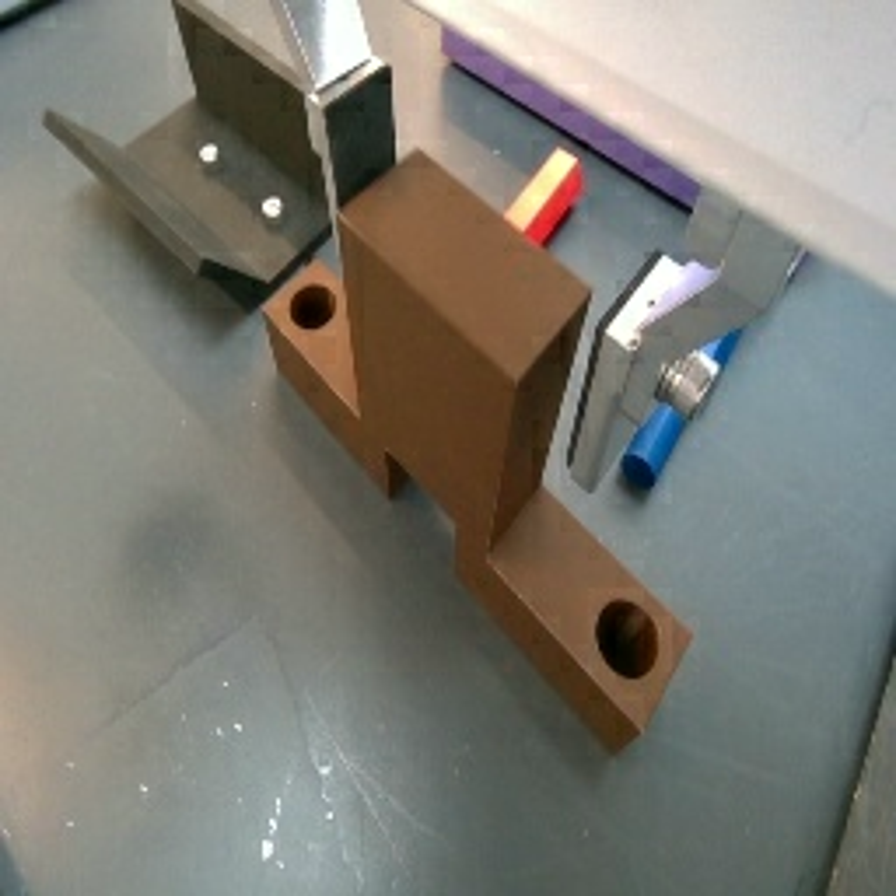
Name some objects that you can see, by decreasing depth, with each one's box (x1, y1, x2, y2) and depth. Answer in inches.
purple block: [441, 28, 700, 206]; 13.2 in
red wooden block: [504, 147, 584, 245]; 10.4 in
blue cylindrical rod: [620, 329, 742, 490]; 8.3 in
brown block with holes: [266, 154, 690, 749]; 5.4 in

